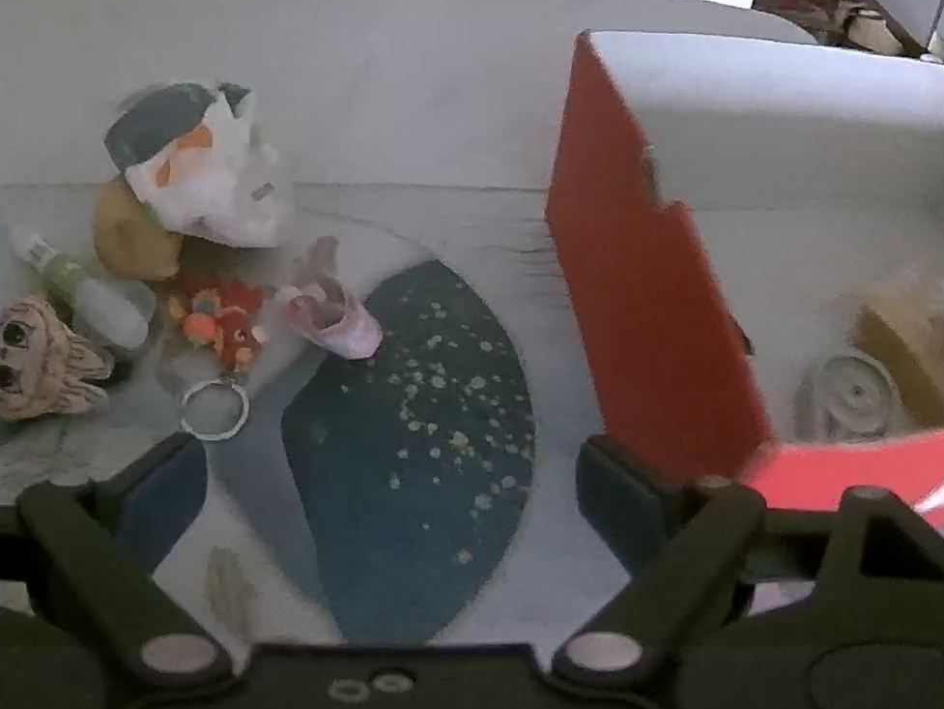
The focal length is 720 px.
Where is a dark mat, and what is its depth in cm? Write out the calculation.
Position in the image: (411, 450)
Opposite edges: (294, 484), (535, 422)
Size in the image = sqrt((535 - 294)**2 + (484 - 422)**2) = 249 px
Real size ~ 9.9 cm
Distance from the camera = focal length * real size / size in the image = 720 * 9.9 / 249 = 28.6 cm
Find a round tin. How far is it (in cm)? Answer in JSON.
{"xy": [850, 397], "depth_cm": 26.5}
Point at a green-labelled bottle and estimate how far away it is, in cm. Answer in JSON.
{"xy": [72, 285], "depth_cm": 28.9}
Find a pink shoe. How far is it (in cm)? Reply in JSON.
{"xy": [333, 319], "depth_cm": 30.1}
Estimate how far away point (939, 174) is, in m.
0.35
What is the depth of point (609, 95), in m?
0.26
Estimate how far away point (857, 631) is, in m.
0.05
